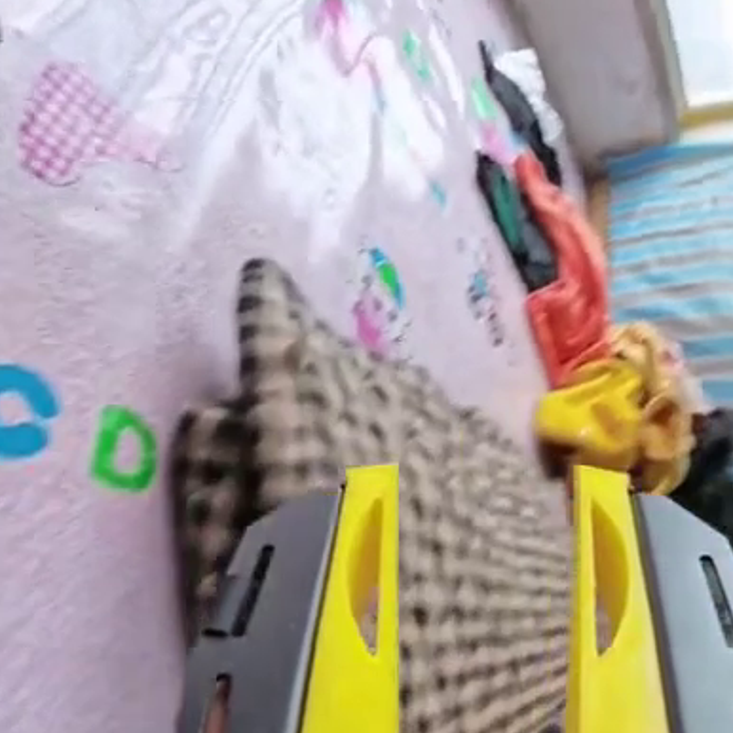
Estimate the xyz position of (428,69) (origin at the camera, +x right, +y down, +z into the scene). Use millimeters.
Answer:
(70, -425, 710)

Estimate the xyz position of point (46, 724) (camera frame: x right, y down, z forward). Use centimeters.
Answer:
(-13.0, 12.5, 15.6)

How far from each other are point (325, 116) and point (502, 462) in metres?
0.346

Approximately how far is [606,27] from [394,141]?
4.695 feet

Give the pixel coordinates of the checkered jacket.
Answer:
(441, 504)

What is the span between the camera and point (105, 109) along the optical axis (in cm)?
26.2

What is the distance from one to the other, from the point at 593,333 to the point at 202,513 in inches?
34.17

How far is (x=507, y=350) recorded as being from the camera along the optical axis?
733 millimetres

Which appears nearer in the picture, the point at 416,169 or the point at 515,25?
the point at 416,169

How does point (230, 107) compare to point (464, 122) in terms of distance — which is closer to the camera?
point (230, 107)

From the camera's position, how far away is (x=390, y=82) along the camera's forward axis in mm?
589

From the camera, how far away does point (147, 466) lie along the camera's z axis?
233 millimetres

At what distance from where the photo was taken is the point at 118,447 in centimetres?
22.4

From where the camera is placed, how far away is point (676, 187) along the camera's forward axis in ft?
5.201

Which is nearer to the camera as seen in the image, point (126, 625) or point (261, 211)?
point (126, 625)

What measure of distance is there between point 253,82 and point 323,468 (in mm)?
293

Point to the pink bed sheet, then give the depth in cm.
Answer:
(118, 67), 27.4 cm

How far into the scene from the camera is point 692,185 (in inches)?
61.28

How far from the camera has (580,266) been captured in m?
0.950
